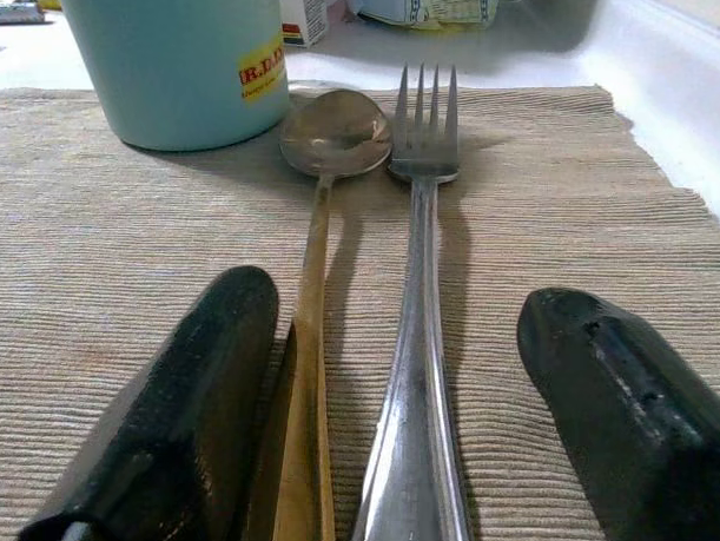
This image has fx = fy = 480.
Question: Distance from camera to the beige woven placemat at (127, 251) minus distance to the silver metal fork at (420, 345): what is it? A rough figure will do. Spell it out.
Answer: three centimetres

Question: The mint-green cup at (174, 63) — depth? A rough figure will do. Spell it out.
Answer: fourteen centimetres

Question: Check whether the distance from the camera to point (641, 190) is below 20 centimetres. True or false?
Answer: true

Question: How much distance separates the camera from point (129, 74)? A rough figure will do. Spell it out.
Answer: fourteen centimetres

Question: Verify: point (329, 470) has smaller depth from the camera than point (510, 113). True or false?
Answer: true

